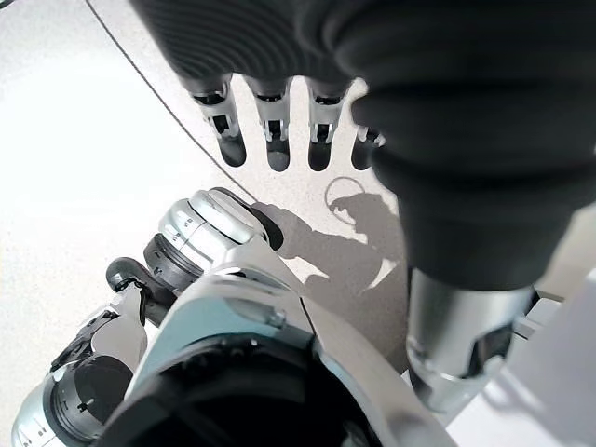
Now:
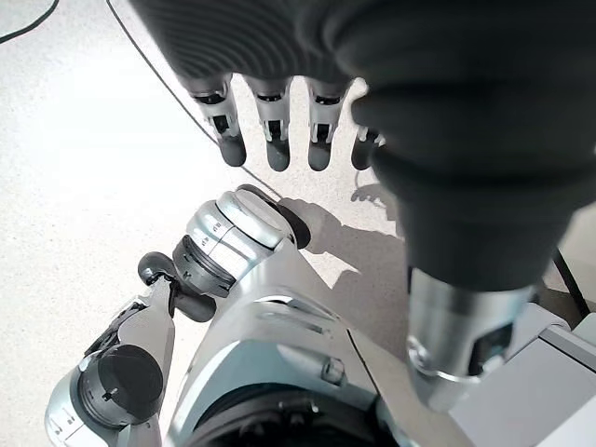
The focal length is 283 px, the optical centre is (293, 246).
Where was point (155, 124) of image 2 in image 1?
[123, 129]
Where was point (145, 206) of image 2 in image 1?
[112, 212]
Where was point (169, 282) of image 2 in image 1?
[139, 289]
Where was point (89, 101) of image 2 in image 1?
[52, 104]
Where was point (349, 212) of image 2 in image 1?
[320, 218]
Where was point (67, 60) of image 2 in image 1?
[28, 62]
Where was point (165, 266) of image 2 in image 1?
[136, 272]
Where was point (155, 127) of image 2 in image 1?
[122, 132]
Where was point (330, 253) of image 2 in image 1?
[301, 258]
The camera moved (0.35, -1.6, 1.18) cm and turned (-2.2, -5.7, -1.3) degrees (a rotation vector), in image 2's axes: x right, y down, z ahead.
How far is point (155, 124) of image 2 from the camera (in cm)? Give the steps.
In image 1: (123, 129)
Lens distortion: small
Without the rotation = (123, 129) rotated by (2.2, 5.7, 1.3) degrees = (160, 119)
Parallax in x = 160 − 155 = 5 px, too small to triangulate
Estimated depth ≈ 57.6 cm
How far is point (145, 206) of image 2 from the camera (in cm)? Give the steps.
In image 1: (112, 212)
Lens distortion: small
Without the rotation = (112, 212) rotated by (2.2, 5.7, 1.3) degrees = (149, 200)
Parallax in y = 200 − 206 = -6 px, too small to triangulate
Estimated depth ≈ 59.5 cm
